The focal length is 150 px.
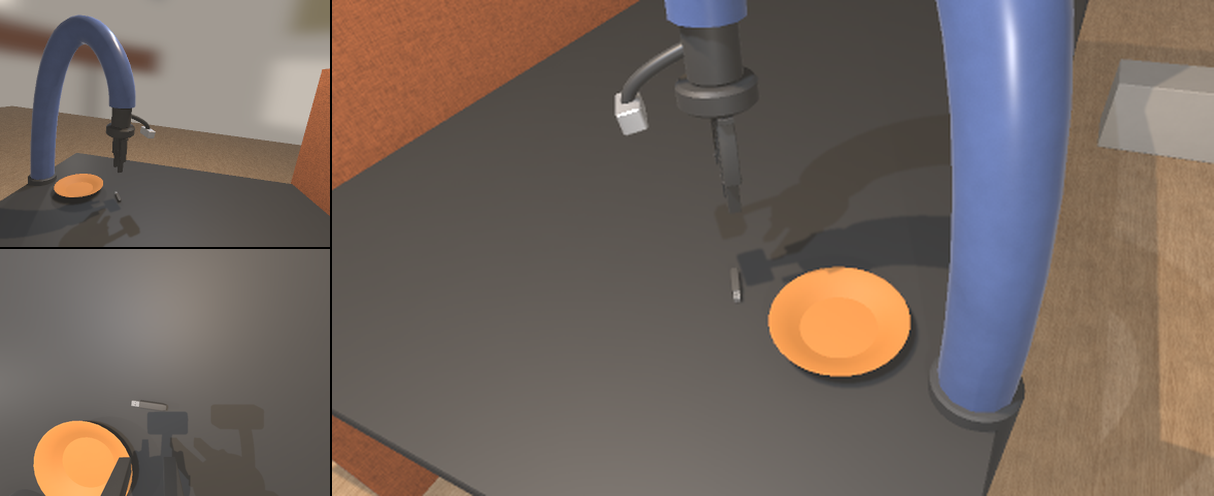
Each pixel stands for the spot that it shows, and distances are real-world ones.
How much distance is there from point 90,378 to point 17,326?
140 millimetres

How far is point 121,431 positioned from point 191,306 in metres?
0.219

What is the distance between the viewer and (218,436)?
0.752ft

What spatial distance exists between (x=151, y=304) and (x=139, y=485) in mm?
289

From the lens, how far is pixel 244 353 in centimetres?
21.9

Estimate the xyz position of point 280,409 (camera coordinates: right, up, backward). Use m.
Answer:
(0.173, -0.056, -0.221)

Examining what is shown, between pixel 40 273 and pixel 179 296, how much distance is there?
210mm

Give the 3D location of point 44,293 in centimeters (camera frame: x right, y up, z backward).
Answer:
(-18.2, 11.9, -23.1)

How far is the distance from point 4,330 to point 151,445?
297 millimetres

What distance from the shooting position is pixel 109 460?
239 millimetres

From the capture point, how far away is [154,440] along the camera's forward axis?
236mm

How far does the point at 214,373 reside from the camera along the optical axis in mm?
223

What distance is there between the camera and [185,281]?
0.713 ft

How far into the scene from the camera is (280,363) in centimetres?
21.6

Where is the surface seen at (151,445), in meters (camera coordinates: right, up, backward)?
(-0.021, -0.118, -0.237)

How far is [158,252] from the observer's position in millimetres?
217

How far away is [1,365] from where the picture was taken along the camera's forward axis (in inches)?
9.60
